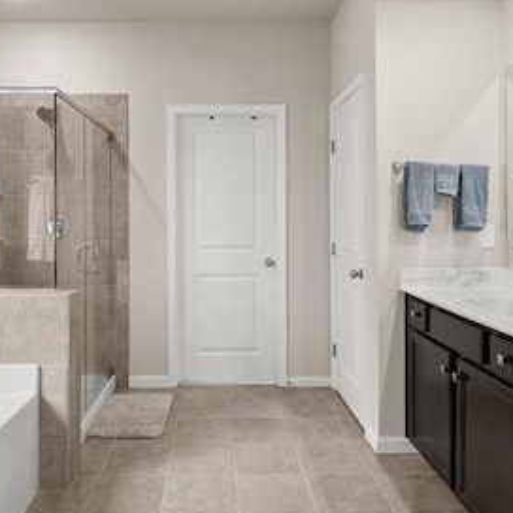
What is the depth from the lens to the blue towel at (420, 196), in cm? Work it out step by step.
Edges: (418, 162), (418, 231)
Real size parallel to the image plane ≈ 34.0 cm
Size in the image = 231 - 162 = 69 px
Focal length ≈ 630 px
Depth = focal length * real size / size in the image = 630 * 34.0 / 69 = 310.4 cm
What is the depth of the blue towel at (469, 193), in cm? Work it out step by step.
Edges: (472, 164), (470, 231)
Real size parallel to the image plane ≈ 33.1 cm
Size in the image = sqrt((472 - 470)^2 + (231 - 164)^2) = 67 px
Depth = focal length * real size / size in the image = 630 * 33.1 / 67 = 311.2 cm
